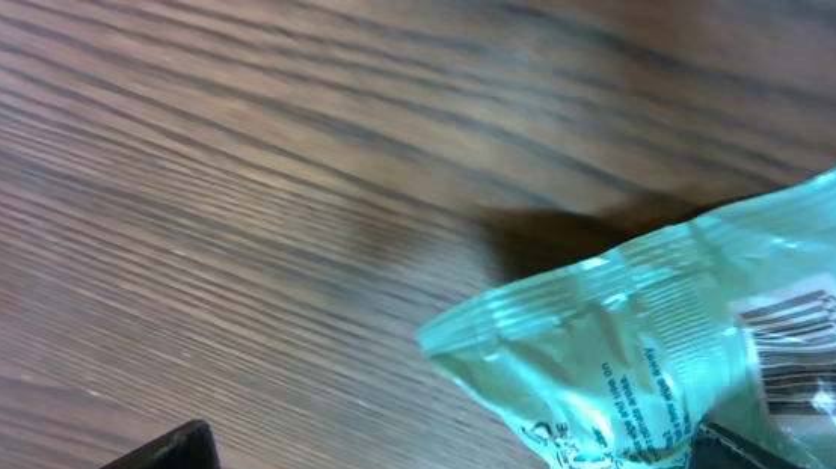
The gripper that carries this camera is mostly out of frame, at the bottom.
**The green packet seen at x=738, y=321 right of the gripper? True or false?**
true

